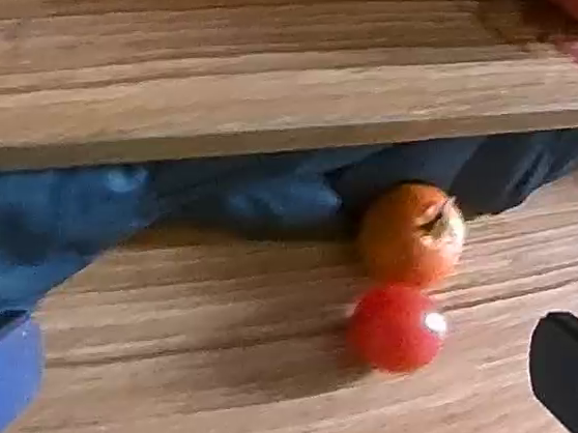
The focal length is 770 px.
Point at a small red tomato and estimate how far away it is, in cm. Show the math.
Pixel: (397, 332)
Edge pixels: (383, 370), (410, 286)
Size in pixels = sqrt((410 - 383)**2 + (370 - 286)**2) = 88 px
True size ~ 2.3 cm
Depth = focal length * true size / size in pixels = 770 * 2.3 / 88 = 20.1 cm
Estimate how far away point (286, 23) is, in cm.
16.6
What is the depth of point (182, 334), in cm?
19.5
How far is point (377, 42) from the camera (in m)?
0.171
